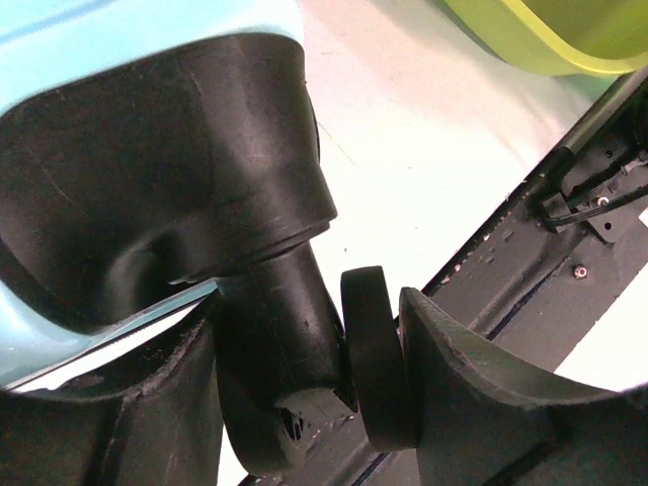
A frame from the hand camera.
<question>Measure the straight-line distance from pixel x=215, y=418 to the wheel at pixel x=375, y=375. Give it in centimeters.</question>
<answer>4.2 centimeters.</answer>
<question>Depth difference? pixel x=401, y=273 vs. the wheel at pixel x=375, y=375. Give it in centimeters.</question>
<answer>21.1 centimeters.</answer>
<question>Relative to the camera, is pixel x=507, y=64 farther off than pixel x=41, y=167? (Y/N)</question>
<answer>Y.</answer>
